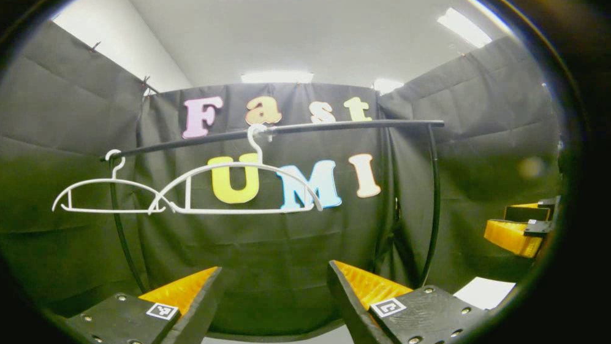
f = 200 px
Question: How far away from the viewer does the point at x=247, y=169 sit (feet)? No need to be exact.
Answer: 4

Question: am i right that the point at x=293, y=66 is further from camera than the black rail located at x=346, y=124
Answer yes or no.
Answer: Yes.

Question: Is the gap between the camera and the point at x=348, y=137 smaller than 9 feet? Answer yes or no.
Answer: Yes.

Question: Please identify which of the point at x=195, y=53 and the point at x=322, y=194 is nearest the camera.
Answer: point at x=322, y=194

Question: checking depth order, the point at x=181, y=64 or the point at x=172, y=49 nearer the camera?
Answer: point at x=172, y=49

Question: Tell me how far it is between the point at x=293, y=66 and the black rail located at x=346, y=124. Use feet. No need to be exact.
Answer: 9

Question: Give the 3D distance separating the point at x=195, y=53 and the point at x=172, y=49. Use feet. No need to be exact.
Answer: 1

